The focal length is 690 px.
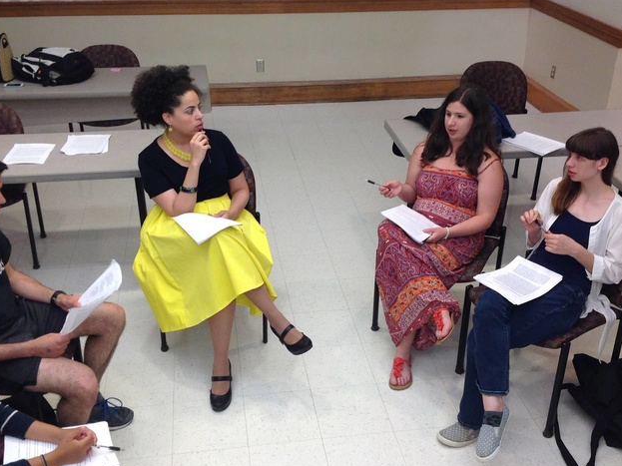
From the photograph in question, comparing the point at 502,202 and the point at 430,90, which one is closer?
the point at 502,202

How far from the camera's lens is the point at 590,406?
8.62 ft

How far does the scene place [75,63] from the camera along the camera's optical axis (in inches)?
167

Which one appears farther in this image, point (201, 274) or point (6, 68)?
point (6, 68)

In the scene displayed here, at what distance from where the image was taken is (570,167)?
8.25ft

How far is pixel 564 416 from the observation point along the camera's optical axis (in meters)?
2.69

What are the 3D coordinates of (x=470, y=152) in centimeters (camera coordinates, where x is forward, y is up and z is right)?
(288, 34, 67)

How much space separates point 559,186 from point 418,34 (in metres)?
3.72

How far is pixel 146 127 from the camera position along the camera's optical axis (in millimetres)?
4942

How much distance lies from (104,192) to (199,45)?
1878 millimetres

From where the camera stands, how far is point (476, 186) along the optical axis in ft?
9.46

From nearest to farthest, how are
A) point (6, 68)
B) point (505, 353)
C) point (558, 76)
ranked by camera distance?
point (505, 353)
point (6, 68)
point (558, 76)

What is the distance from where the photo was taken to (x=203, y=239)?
2.61 meters

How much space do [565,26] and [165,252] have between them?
4.15 metres

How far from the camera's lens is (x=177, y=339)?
3.10 m

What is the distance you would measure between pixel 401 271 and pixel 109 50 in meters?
2.89

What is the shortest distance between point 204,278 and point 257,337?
55cm

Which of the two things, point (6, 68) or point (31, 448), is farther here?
point (6, 68)

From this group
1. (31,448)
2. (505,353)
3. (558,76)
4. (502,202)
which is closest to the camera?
(31,448)

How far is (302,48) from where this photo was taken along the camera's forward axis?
5.90 metres

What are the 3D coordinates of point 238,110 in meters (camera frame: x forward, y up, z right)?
(5.88, 1.05, -0.62)

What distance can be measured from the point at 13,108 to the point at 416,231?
8.77 feet

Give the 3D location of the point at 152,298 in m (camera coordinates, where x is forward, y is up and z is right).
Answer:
(2.77, -0.26, -0.64)
